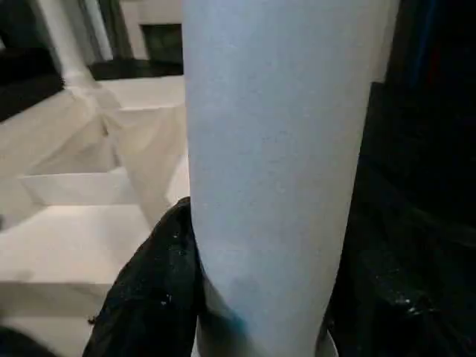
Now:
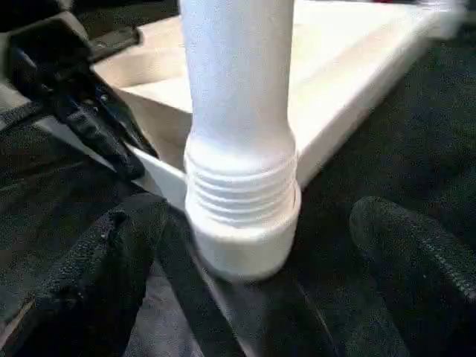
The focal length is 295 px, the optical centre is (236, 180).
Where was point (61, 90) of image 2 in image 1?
out of view
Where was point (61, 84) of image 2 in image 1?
out of view
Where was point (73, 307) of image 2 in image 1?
on the gripper
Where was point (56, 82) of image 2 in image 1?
out of view
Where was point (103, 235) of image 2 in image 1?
on the gripper
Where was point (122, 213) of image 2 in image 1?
on the gripper
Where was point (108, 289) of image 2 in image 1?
on the gripper
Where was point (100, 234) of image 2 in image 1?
on the gripper
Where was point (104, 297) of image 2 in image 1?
on the gripper
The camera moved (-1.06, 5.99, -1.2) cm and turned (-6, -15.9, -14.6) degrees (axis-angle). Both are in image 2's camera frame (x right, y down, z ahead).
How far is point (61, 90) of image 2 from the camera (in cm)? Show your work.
Same point in image 1: out of view, so can't triangulate
Depth ≈ 19.8 cm
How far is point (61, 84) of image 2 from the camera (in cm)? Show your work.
Same point in image 1: out of view, so can't triangulate
Depth ≈ 19.8 cm
